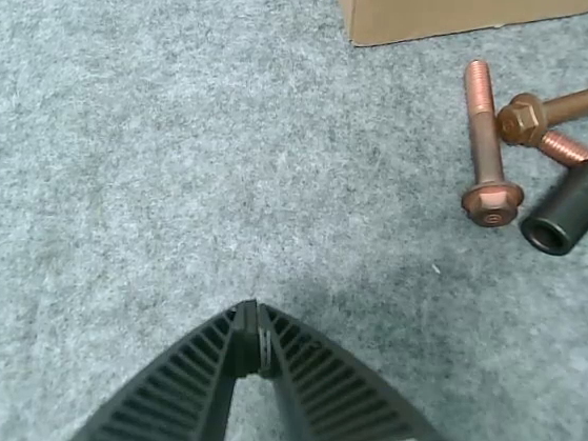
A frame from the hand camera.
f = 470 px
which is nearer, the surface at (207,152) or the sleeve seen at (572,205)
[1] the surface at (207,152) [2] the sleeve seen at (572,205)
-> [2] the sleeve seen at (572,205)
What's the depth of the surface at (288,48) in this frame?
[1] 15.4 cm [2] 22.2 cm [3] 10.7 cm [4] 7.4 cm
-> [2] 22.2 cm
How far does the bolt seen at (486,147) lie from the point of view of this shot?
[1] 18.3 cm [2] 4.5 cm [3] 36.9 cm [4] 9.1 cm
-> [1] 18.3 cm
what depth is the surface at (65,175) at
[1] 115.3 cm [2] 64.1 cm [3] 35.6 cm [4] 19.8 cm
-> [4] 19.8 cm
